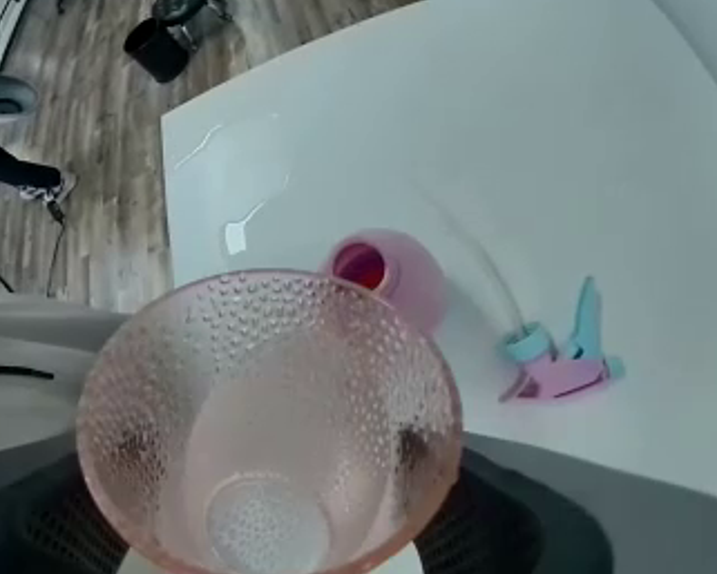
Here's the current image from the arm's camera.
Of the small pink container near (389, 271) and pixel (72, 228), which sits deeper in the scene?
Answer:
pixel (72, 228)
i need the depth for pixel (231, 21)
Answer:
~1.345 meters
Compute the depth of pixel (72, 23) in camera coordinates.
Answer:
~1.692 meters
what's the gap in depth from pixel (289, 251) to pixel (378, 7)
Answer:
~0.903 meters
Is the distance from the camera to pixel (240, 483) greater than the distance to pixel (501, 228)?
Answer:
no
Q: distance between the small pink container near (389, 271) and pixel (289, 251)?
Answer:
~0.187 meters
